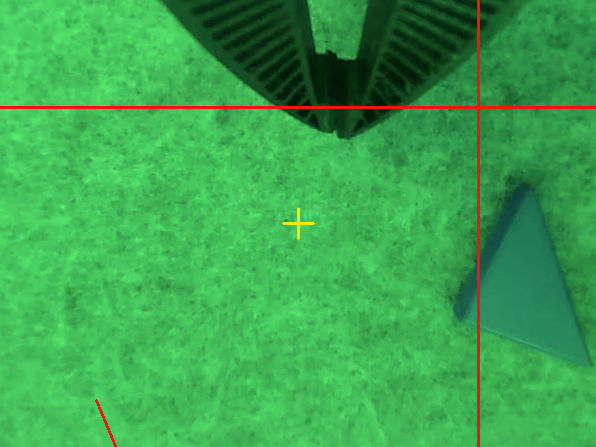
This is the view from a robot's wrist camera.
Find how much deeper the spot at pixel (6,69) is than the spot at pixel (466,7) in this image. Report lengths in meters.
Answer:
0.056
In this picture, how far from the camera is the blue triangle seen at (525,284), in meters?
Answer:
0.148
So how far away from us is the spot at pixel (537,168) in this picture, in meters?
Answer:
0.148
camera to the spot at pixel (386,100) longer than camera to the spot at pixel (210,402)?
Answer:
No.
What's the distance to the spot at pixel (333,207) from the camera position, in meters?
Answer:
0.149
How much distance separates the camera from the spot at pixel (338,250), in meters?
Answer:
0.153
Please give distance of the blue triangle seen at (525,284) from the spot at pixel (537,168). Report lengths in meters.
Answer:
0.036
